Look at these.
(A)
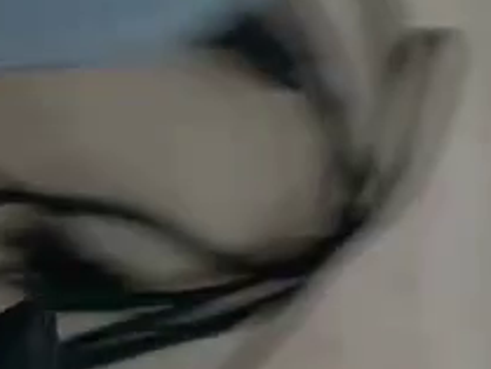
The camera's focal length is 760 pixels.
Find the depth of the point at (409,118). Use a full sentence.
The depth of the point at (409,118) is 0.261 m.
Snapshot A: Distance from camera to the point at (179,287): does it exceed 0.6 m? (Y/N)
N
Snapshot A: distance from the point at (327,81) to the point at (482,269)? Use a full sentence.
A straight line from the point at (327,81) to the point at (482,269) would be 0.104 m long.
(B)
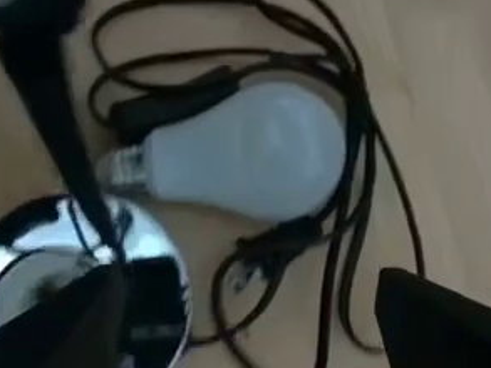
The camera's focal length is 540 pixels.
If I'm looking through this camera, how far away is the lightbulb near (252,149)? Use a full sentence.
The distance from the camera to the lightbulb near (252,149) is 0.255 m.
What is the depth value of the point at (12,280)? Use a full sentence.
The scene depth at the point at (12,280) is 0.226 m.
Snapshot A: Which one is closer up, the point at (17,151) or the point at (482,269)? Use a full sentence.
Weighing the point at (17,151) against the point at (482,269) for camera distance, the nearer is the point at (17,151).
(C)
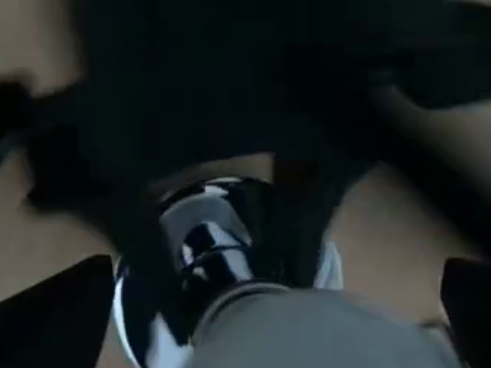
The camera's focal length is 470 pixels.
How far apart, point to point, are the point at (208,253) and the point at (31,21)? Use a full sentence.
The Euclidean distance from the point at (208,253) to the point at (31,21) measures 0.119 m.
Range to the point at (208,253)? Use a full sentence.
The range from the camera to the point at (208,253) is 0.172 m.
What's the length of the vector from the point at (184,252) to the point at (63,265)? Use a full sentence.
The distance of the point at (184,252) from the point at (63,265) is about 0.057 m.
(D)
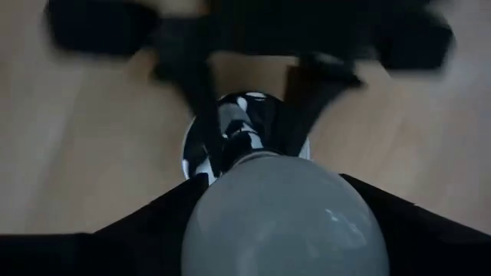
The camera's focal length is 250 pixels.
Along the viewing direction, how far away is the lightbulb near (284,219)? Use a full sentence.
The distance between the lens and the lightbulb near (284,219) is 0.064 m.
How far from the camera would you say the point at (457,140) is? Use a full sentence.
The camera's distance to the point at (457,140) comes out to 0.243 m.
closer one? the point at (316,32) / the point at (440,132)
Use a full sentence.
Of the point at (440,132) and the point at (316,32), the one nearer the lens is the point at (316,32).
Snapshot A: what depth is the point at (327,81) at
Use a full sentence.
From the lens, the point at (327,81) is about 0.243 m away.
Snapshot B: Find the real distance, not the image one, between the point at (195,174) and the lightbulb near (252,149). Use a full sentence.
The distance separating the point at (195,174) and the lightbulb near (252,149) is roughly 0.029 m.
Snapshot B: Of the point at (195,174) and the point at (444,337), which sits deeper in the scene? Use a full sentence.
Ranking the point at (195,174) and the point at (444,337) by depth, the farther comes out as the point at (195,174).
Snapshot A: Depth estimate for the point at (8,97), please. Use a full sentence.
The camera sees the point at (8,97) at a depth of 0.198 m.
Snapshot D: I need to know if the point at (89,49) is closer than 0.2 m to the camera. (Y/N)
Y
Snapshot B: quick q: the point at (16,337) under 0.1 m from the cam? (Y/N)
Y
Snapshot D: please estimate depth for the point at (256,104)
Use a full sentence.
The camera is separated from the point at (256,104) by 0.187 m.
